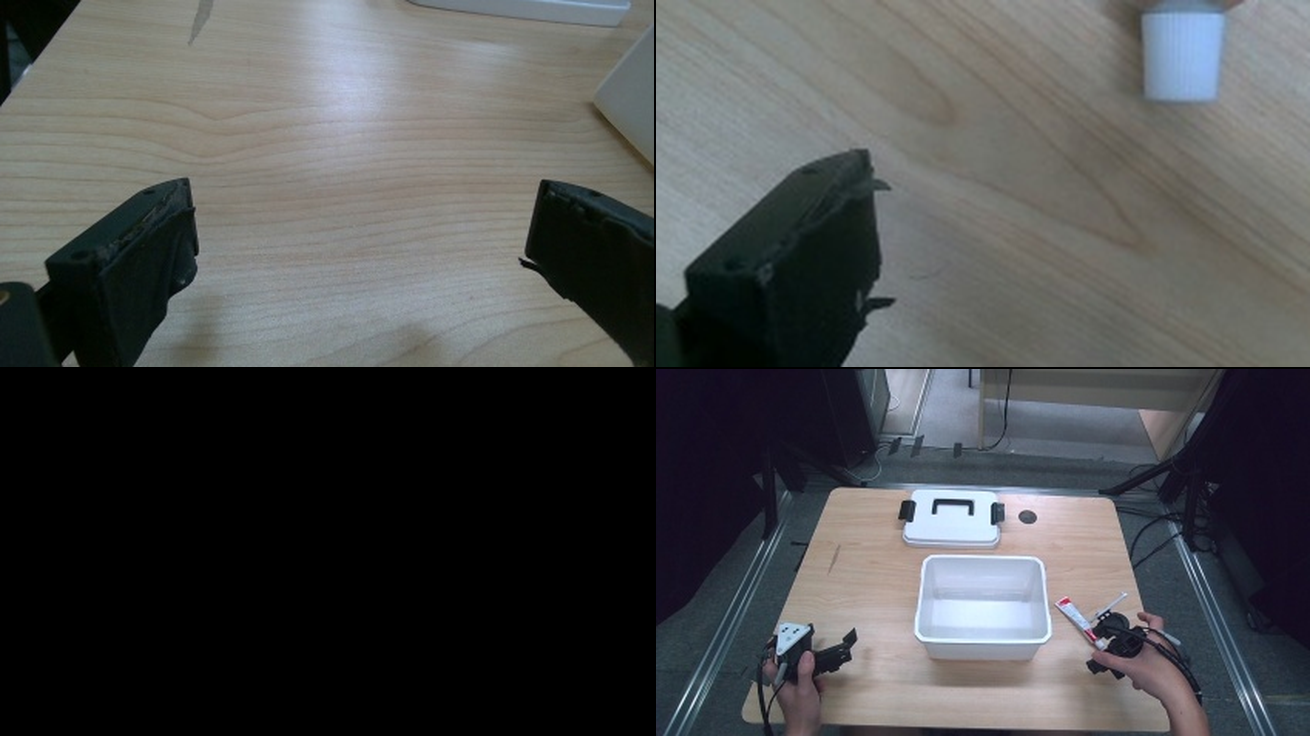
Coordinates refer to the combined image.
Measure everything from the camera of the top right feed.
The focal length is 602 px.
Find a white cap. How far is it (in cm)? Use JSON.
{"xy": [1184, 59], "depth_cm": 10.4}
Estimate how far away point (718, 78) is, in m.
0.12
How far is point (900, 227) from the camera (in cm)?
12.4
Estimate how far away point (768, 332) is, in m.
0.06
